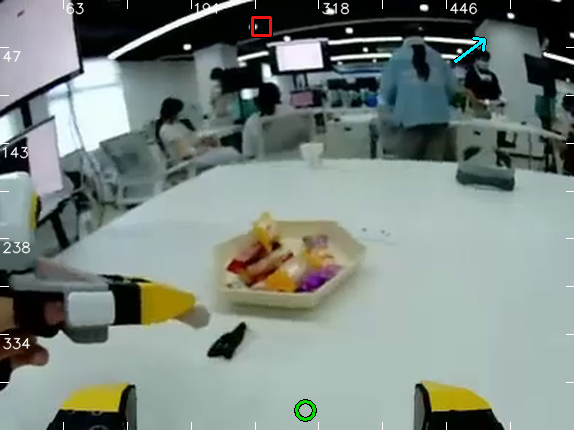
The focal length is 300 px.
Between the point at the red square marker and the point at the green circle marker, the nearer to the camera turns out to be the point at the green circle marker.
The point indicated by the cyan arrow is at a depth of 393.3 cm.
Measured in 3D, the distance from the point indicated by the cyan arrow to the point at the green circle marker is 614.3 cm.
